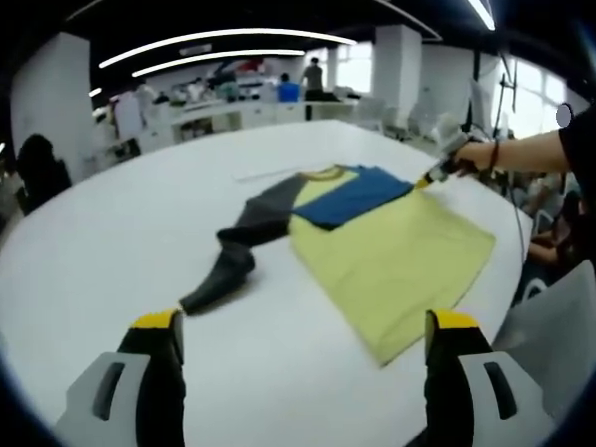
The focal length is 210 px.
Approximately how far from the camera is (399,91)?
332.6 centimetres

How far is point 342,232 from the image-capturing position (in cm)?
34.4

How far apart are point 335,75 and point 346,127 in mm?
5309

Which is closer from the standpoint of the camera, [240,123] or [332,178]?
[332,178]

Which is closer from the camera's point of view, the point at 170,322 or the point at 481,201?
the point at 170,322

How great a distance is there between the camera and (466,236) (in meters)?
0.33

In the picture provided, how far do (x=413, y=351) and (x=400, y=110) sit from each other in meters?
4.31

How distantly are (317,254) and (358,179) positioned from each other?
27.6 cm

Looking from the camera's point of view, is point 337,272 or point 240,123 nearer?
point 337,272

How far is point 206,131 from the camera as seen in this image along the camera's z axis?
162.27 inches

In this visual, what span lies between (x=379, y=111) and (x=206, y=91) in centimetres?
465.5

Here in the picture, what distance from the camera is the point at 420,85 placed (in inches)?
133.54

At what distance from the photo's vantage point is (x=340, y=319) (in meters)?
0.22

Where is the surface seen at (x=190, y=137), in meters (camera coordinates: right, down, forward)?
(-2.365, -1.881, 3.976)

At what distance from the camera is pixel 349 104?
8.203ft

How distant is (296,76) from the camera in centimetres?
511.3

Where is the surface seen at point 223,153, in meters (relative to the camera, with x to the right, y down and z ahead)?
(-0.269, -0.251, 0.705)

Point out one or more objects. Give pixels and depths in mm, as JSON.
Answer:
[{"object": "dark sleeve", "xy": [236, 253], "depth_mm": 263}]
